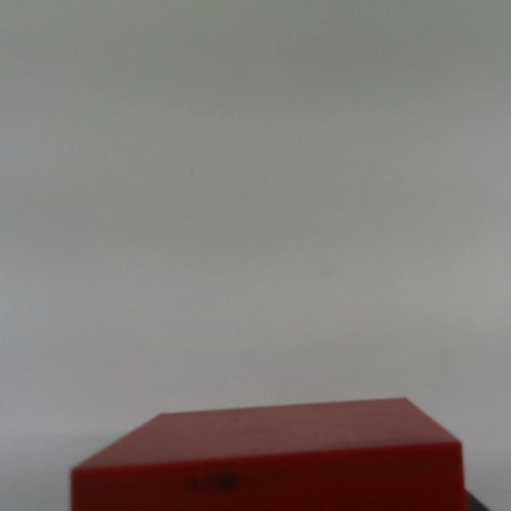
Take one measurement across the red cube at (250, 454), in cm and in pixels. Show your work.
Physical span ~ 5.6 cm
Edge pixels: (94, 454), (462, 454)
Span in the image = 462 - 94 = 368 px
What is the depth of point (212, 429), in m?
0.115
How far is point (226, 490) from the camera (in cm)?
8.6
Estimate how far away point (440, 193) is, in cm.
16.5
